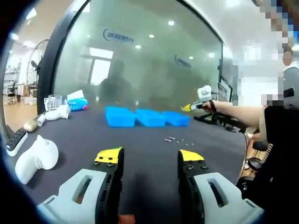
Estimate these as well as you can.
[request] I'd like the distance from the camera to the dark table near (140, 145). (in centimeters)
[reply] 29.9 cm
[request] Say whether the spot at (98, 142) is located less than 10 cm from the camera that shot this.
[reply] No
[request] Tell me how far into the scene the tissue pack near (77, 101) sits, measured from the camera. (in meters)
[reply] 0.435 m
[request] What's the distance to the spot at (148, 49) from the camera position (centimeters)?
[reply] 67.9 cm
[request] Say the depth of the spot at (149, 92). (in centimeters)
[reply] 75.6 cm
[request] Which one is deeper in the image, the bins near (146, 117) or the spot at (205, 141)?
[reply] The bins near (146, 117)
